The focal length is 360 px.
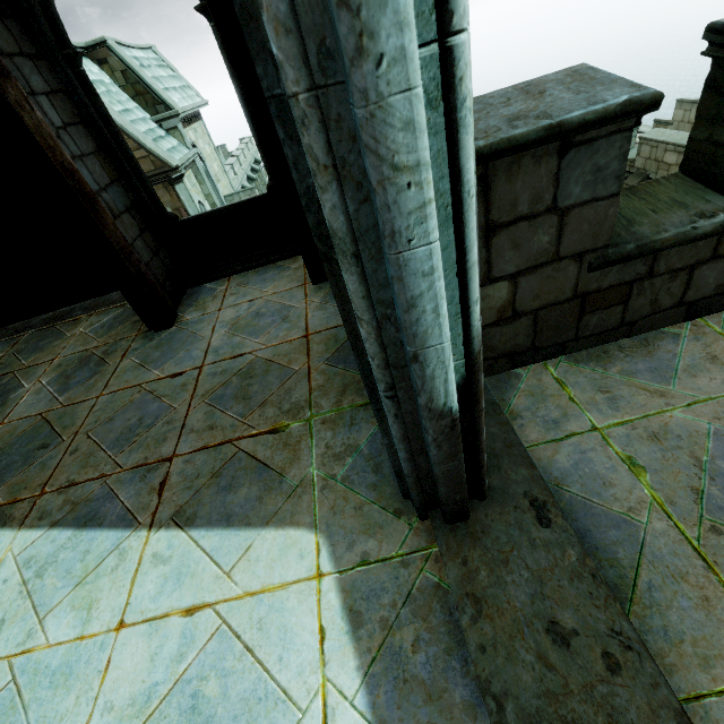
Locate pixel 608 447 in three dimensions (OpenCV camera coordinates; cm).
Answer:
(148, 51, 218)

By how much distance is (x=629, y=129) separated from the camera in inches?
73.0

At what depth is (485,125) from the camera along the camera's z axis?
1906mm

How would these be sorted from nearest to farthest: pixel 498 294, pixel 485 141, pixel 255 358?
pixel 485 141 → pixel 498 294 → pixel 255 358

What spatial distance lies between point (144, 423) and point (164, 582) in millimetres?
1672

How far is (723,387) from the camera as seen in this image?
2.29 meters

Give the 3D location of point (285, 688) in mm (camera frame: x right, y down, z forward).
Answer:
(-359, 1535, 1703)

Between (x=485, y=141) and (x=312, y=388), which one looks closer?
(x=485, y=141)

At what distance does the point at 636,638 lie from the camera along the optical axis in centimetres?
150

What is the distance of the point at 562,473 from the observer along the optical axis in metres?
2.13

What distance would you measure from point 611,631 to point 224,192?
2497 cm

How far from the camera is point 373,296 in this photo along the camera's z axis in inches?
46.2

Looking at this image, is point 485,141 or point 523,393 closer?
point 485,141

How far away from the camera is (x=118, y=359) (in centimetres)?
454

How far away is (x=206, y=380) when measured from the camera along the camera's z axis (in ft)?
12.2

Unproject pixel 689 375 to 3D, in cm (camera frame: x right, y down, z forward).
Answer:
(218, 9, 241)

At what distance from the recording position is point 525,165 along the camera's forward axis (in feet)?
6.20

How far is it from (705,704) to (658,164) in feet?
55.3

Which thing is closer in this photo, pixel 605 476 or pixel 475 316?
pixel 475 316

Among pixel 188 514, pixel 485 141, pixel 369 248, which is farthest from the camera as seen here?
pixel 188 514

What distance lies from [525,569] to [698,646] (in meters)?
0.66

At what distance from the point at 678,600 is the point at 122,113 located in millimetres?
19780

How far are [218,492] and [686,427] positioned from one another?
3064 mm
